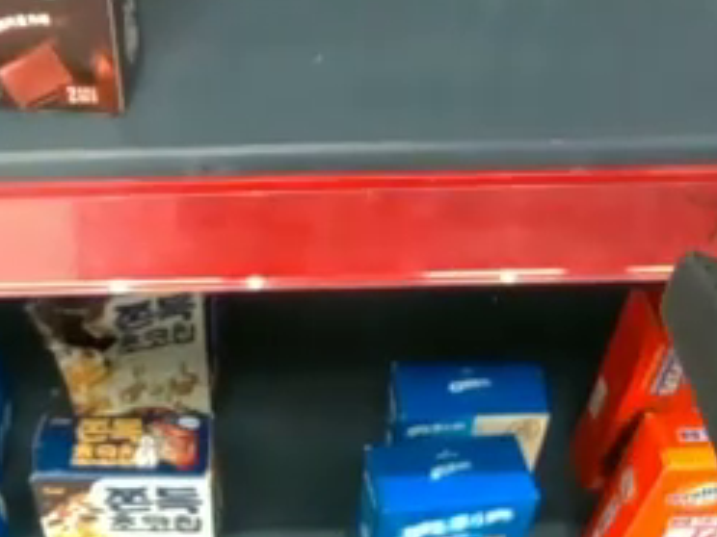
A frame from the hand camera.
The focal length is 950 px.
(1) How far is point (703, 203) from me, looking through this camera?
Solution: About 33 cm
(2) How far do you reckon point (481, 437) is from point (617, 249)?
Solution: About 26 cm
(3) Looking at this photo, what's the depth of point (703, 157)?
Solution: About 34 cm
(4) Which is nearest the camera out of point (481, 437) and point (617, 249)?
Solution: Point (617, 249)
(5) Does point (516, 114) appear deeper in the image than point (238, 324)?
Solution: Nope
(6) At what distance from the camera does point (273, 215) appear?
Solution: About 31 cm
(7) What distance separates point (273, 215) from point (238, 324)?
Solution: About 46 cm
